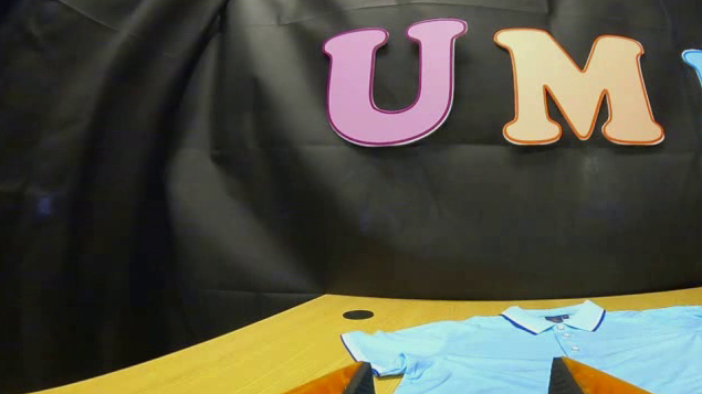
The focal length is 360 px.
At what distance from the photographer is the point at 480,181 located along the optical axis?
615 mm

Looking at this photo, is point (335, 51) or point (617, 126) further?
point (335, 51)

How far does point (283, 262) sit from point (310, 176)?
8.40 inches

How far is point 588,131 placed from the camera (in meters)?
0.54

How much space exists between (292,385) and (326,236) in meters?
0.45

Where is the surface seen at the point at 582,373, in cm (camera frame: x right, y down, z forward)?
(8.2, 7.8, 9.7)

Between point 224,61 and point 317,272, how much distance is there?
648 mm

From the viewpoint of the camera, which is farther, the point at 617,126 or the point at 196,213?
the point at 196,213

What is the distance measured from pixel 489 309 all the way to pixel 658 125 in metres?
0.54

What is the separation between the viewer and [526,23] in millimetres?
601

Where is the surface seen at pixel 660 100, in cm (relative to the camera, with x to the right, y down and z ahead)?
(59.3, -24.3, 48.3)

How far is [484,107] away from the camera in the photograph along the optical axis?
61.6 cm

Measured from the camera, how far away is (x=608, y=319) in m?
0.37

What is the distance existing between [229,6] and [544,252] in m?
1.12

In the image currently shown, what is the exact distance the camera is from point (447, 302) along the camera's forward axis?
0.63m

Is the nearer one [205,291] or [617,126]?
[617,126]

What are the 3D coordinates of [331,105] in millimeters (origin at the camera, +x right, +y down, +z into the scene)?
(-51, -217, 730)

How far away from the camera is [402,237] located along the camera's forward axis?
67.2 cm

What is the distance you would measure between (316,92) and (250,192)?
0.930 feet

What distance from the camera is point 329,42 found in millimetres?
750

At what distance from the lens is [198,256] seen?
30.64 inches
